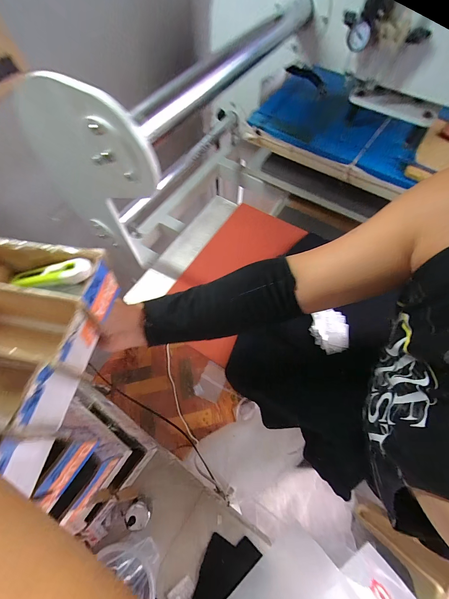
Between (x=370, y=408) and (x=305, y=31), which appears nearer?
(x=370, y=408)

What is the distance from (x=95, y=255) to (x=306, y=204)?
69.0cm

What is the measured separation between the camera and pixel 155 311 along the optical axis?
13.09 inches

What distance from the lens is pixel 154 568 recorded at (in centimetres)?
44.9

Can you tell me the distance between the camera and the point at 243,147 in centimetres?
95.9

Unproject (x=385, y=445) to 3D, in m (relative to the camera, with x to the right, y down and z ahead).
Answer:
(0.194, 0.177, 0.298)

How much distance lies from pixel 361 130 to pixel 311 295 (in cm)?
55.3

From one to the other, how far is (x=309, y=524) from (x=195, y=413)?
2.206 ft

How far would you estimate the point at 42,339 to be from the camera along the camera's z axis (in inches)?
12.08

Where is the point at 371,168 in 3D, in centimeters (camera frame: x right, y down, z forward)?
(33.5, -29.7, 56.1)

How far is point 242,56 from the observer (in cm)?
40.8

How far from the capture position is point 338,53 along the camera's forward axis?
519 millimetres

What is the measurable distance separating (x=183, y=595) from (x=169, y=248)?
681mm

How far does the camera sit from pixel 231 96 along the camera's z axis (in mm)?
686

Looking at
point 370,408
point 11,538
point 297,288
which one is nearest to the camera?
point 11,538

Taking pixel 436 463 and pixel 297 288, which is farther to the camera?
pixel 297 288

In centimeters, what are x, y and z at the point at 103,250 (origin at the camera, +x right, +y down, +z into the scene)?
(-14.0, -5.7, 28.6)

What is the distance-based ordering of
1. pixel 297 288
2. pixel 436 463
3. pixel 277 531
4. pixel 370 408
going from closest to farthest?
pixel 436 463, pixel 297 288, pixel 370 408, pixel 277 531

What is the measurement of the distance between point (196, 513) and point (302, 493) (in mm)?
866

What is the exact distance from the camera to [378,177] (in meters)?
0.56

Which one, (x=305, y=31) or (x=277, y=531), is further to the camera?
(x=277, y=531)

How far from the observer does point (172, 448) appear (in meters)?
1.17

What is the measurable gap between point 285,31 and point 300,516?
5.192 feet
